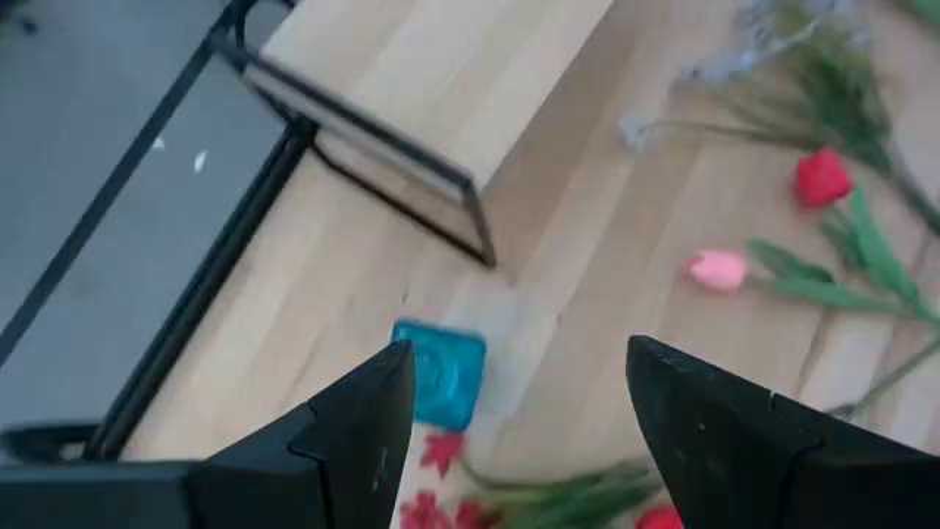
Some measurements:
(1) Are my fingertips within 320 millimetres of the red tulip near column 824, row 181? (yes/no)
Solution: No.
